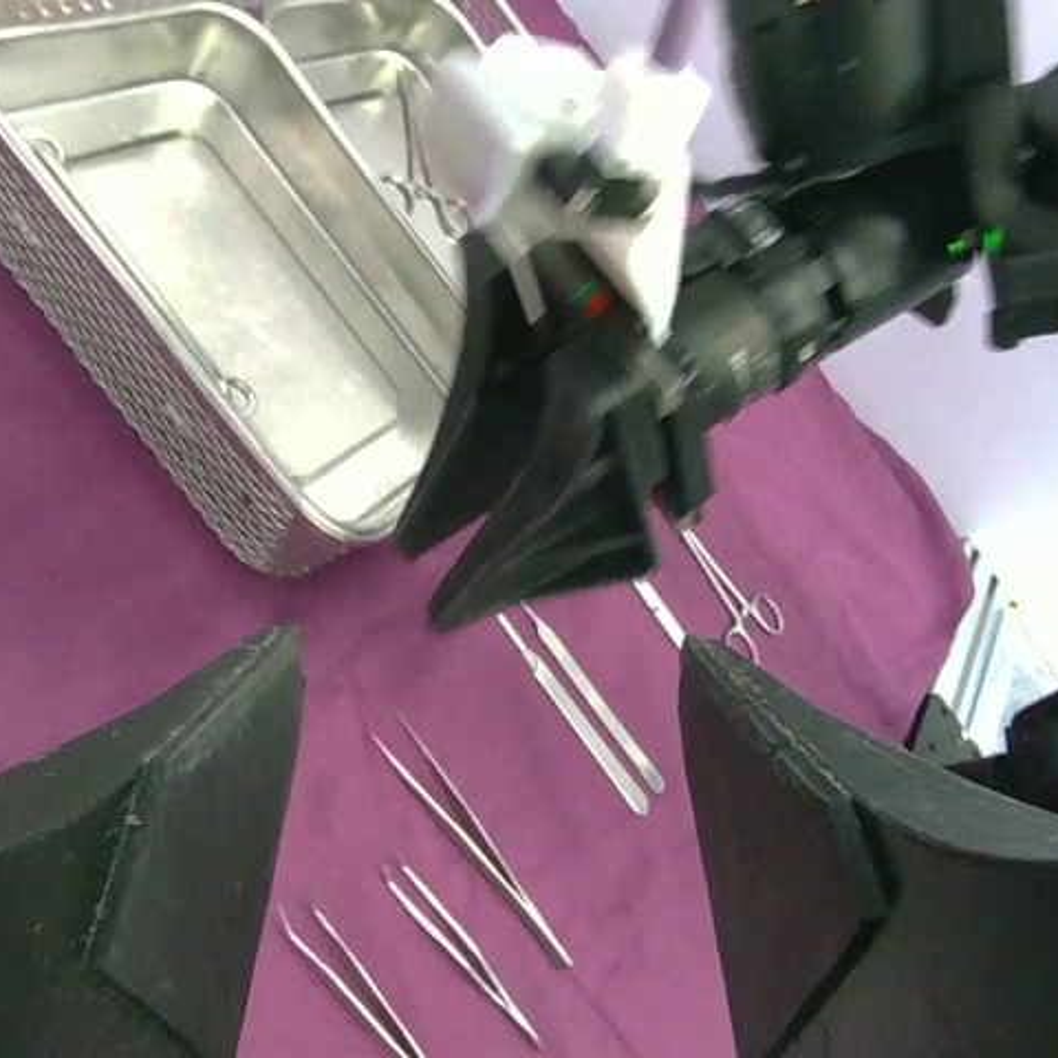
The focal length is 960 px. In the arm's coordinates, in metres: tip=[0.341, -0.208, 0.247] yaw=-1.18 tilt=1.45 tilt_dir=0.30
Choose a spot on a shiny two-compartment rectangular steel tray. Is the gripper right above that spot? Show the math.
Shiny two-compartment rectangular steel tray: at (162, 142)
Spot straight below the gripper: (87, 889)
Offset right in the image: about -0.044 m (as if seen from straight overhead; perspective puts the point's pixel right of the landing spot)
Offset up in the image: about 0.327 m
Image right, in the arm's axes = (cos(yaw), sin(yaw)) = (cos(-1.18), sin(-1.18)) = (0.381, -0.925)
Image up, in the arm's axes = (-sin(yaw), cos(yaw)) = (0.925, 0.381)
Move = offset right * image right + offset up * image up = -0.044 * (0.381, -0.925) + 0.327 * (0.925, 0.381) = (0.286, 0.165) m
New position = tip + move = (0.341, -0.208) + (0.286, 0.165) = (0.627, -0.043) m
Distance to move = sqrt(0.286^2 + 0.165^2) = 0.330 m
Lined up (within 0.02 m)? 0.330 >= 0.02, so no
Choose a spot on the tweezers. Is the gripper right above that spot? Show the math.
Tweezers: at (459, 825)
Spot straight below the gripper: (87, 889)
Offset right in the image: about 0.144 m
Offset up in the image: about 0.043 m
Image right, in the arm's axes = (cos(yaw), sin(yaw)) = (cos(-1.18), sin(-1.18)) = (0.381, -0.925)
Image up, in the arm's axes = (-sin(yaw), cos(yaw)) = (0.925, 0.381)
Move = offset right * image right + offset up * image up = 0.144 * (0.381, -0.925) + 0.043 * (0.925, 0.381) = (0.095, -0.117) m
New position = tip + move = (0.341, -0.208) + (0.095, -0.117) = (0.436, -0.325) m
Distance to move = sqrt(0.095^2 + (-0.117)^2) = 0.151 m
Lined up (within 0.02 m)? 0.151 >= 0.02, so no
